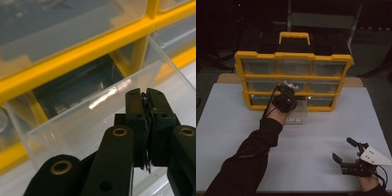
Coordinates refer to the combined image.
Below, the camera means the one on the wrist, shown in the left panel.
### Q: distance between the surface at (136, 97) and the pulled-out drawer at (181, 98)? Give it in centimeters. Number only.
15.5

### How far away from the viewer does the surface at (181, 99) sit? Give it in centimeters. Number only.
22.7

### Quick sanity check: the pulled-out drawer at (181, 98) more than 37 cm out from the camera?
no

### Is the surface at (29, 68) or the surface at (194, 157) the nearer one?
surface at (194, 157)

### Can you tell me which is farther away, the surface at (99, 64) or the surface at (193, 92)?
surface at (99, 64)

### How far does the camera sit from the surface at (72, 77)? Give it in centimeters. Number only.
22.9

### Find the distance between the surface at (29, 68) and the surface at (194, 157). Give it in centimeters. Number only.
10.4

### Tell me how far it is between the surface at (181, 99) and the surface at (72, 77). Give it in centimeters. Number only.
14.7

